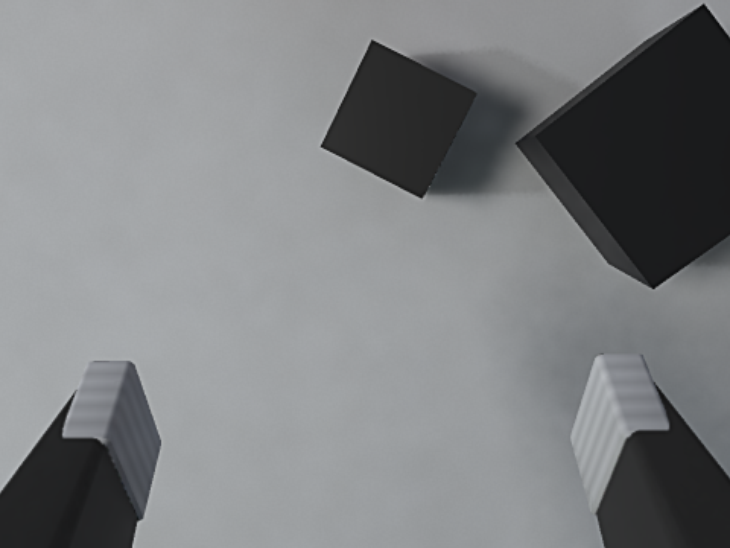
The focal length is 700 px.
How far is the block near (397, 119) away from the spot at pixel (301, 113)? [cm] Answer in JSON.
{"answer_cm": 4.7}

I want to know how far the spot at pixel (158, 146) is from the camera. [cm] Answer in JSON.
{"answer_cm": 23.6}

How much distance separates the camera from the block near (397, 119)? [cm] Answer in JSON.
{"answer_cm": 19.5}

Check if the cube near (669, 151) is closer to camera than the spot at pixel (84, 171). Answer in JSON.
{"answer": true}

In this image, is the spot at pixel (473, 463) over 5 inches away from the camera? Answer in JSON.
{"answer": true}

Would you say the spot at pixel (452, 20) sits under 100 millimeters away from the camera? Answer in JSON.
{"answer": false}

